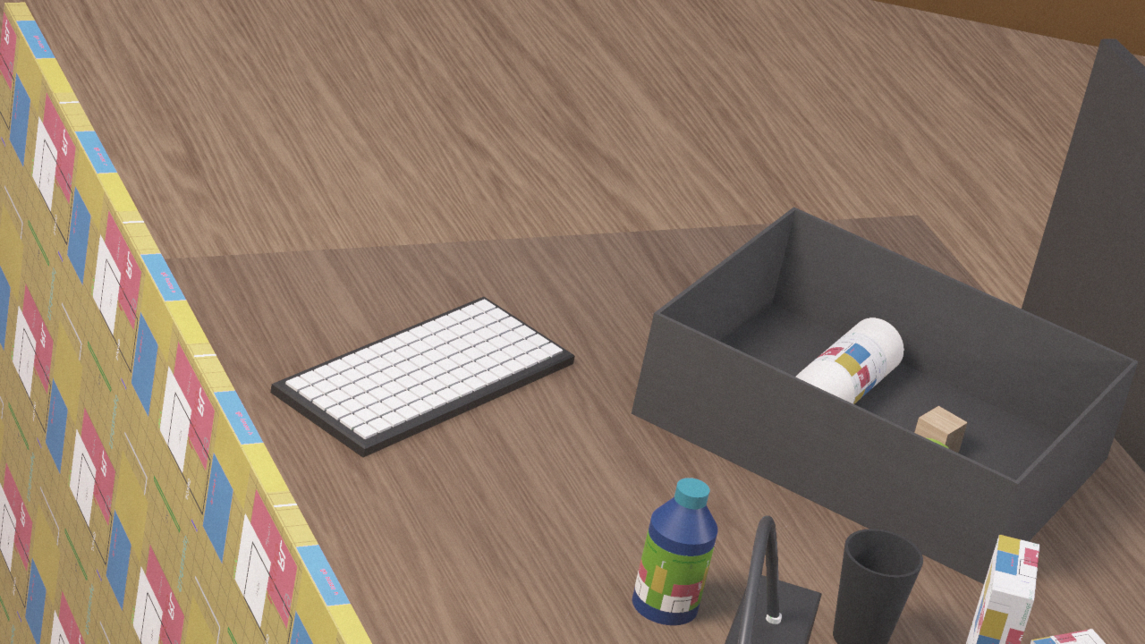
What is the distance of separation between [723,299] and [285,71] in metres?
2.16

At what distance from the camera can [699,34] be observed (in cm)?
580.2

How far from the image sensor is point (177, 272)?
3.37m

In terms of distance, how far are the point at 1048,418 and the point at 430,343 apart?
2.110ft

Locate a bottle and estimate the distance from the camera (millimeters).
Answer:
(676, 556), 2968 millimeters

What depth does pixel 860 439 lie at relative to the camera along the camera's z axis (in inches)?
124.57

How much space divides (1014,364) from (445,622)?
756mm

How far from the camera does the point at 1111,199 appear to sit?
3.73 metres

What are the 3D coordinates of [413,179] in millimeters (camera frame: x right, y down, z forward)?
(-249, -224, 5187)

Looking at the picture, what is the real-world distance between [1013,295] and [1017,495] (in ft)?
7.01

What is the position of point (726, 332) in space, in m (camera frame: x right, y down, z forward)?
(0.160, 0.011, 3.433)

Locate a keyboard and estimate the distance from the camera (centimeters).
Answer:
[421,376], 325.4 centimeters

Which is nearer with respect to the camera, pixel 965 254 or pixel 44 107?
pixel 44 107

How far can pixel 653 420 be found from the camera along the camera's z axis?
3.29 meters

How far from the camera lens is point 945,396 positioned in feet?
11.24

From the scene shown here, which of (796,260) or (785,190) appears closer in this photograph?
(796,260)

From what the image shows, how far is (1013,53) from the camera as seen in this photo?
5.97m

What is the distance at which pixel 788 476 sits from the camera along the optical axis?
322.5 cm

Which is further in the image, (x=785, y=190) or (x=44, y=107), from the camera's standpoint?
(x=785, y=190)
